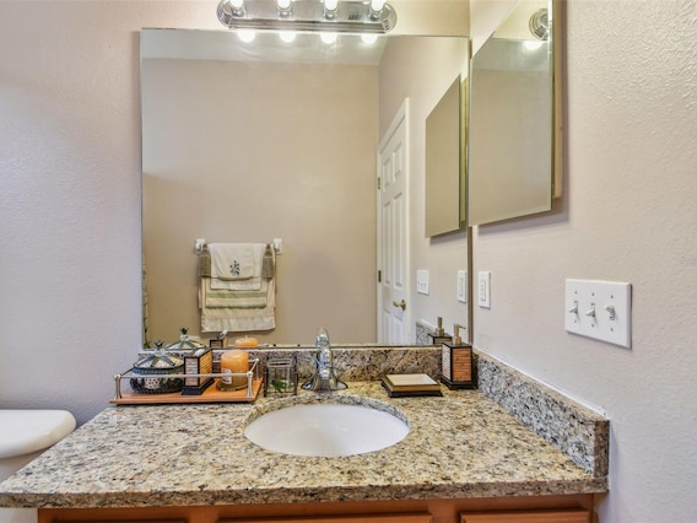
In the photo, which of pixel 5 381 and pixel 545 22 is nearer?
pixel 545 22

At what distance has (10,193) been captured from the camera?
1155mm

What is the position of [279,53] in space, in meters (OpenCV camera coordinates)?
(-0.23, -0.69, 1.27)

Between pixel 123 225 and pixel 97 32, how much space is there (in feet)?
2.02

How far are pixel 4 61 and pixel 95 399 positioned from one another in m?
1.10

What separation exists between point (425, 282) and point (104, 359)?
3.58ft

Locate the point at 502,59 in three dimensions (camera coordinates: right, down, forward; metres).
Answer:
(0.40, -0.53, 1.02)

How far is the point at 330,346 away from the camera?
4.12 feet

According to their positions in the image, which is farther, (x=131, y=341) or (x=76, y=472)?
(x=131, y=341)

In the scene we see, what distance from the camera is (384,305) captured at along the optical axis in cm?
133

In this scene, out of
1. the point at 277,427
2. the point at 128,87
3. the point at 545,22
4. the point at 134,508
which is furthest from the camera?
the point at 128,87

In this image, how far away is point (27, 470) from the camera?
672mm

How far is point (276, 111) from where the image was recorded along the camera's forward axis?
1.27m

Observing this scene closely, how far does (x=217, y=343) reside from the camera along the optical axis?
124cm

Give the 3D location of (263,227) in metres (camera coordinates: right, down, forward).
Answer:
(-0.29, -0.11, 1.27)

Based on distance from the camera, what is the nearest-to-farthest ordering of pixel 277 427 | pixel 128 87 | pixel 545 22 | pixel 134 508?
1. pixel 134 508
2. pixel 545 22
3. pixel 277 427
4. pixel 128 87

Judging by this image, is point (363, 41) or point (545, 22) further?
point (363, 41)

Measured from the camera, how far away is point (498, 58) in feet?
3.43

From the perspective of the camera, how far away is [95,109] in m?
1.18

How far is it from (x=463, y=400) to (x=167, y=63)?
4.46 ft

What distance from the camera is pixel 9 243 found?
45.6 inches

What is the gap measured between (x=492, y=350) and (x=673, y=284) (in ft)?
1.93

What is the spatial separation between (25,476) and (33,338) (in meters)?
0.69
